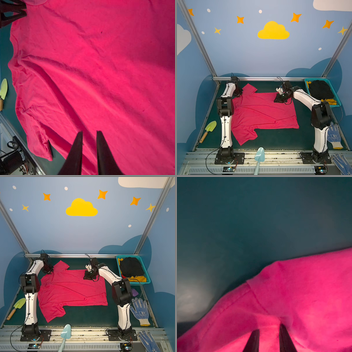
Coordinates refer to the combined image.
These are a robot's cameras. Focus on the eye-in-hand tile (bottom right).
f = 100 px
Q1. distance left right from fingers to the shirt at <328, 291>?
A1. For the shirt at <328, 291>: 2.5 in right.

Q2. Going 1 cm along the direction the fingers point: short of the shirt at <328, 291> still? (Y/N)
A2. Y

